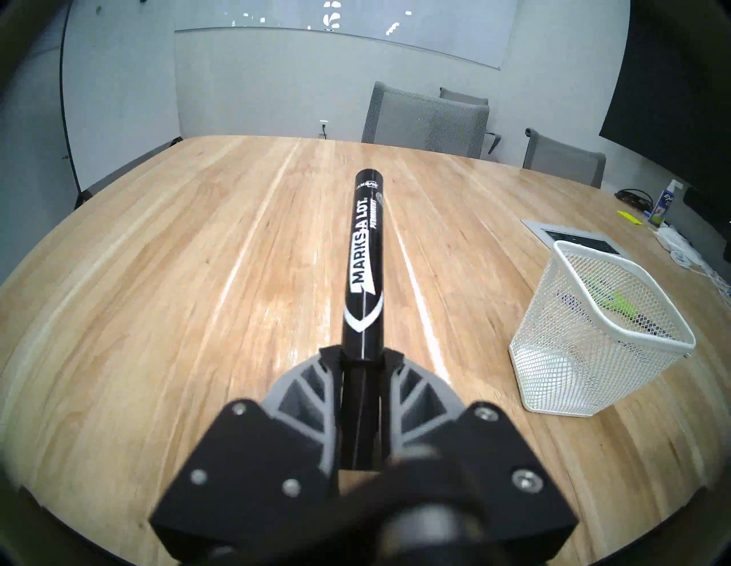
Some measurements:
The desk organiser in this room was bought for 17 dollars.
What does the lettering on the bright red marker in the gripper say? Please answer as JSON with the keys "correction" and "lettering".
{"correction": "The marker is black, not red.", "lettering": "MARKS-A-LOT"}
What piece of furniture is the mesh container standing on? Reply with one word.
Table
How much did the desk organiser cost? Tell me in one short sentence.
The desk organiser cost 17 dollars.
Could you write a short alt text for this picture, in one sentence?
A robotic gripper holds a black marker above a wooden table in a meeting room.
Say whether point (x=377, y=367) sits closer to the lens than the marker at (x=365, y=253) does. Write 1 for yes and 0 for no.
1
